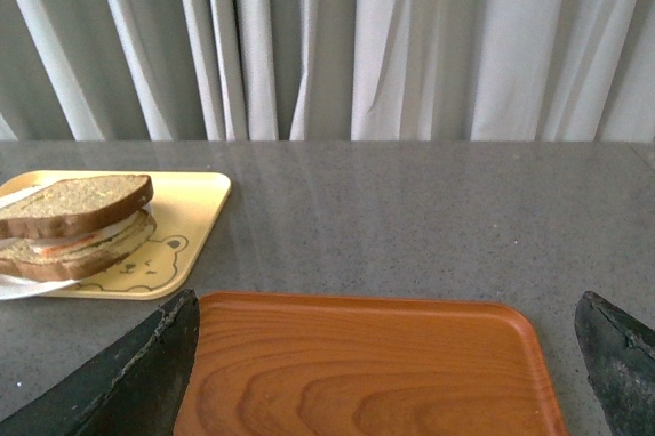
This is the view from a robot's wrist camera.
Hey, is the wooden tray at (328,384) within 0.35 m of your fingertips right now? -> yep
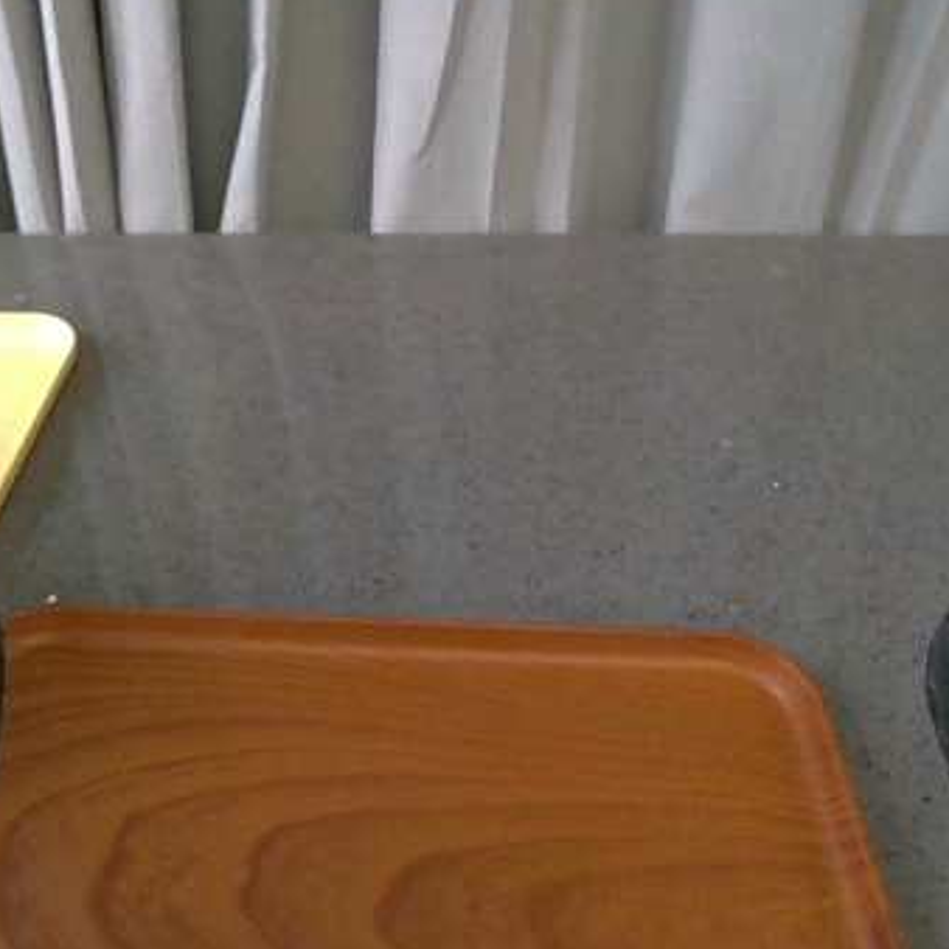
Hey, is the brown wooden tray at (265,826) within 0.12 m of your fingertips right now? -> nope
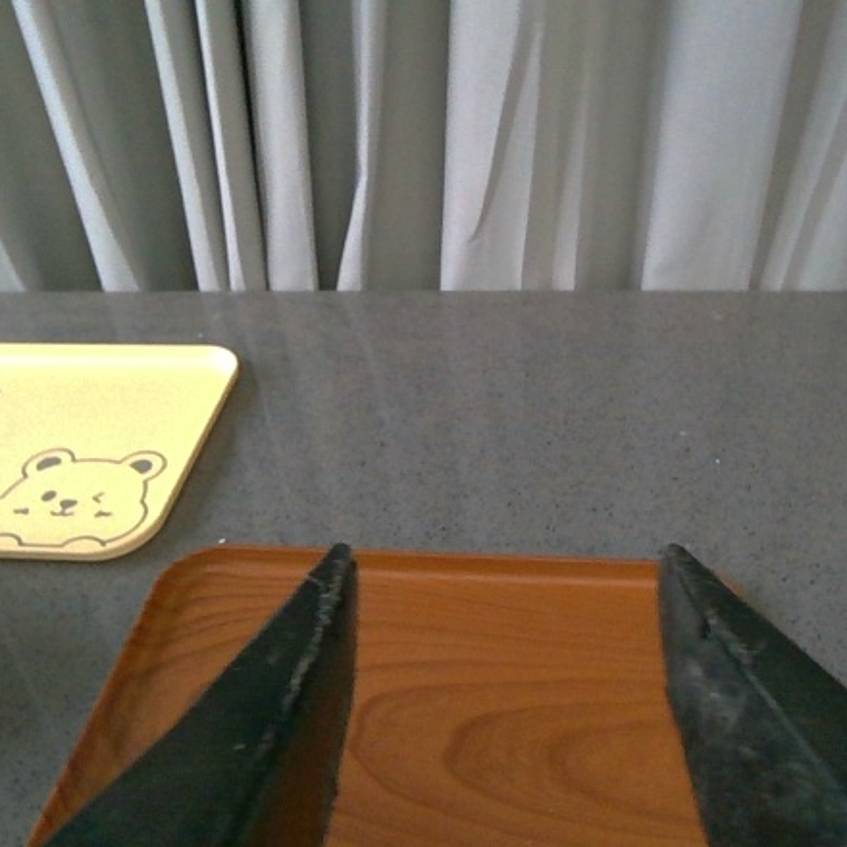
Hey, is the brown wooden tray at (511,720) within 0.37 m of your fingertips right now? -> yep
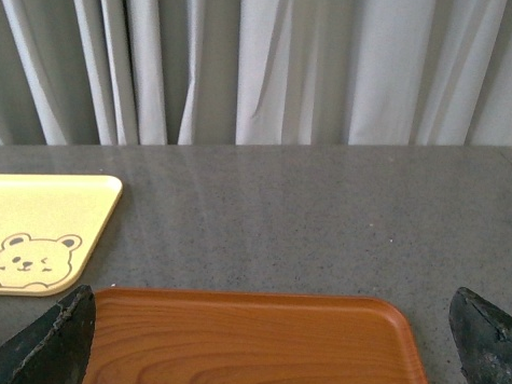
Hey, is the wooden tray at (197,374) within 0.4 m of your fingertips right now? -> yep
